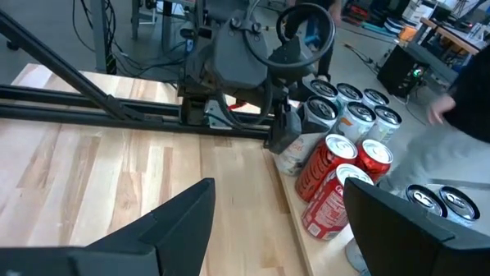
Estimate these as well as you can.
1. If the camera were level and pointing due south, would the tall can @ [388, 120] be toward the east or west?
west
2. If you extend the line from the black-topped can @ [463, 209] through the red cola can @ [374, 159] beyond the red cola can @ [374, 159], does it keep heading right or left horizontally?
left
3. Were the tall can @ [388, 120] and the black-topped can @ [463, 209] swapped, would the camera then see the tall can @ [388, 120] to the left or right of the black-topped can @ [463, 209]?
right
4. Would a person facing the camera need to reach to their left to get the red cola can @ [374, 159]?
yes
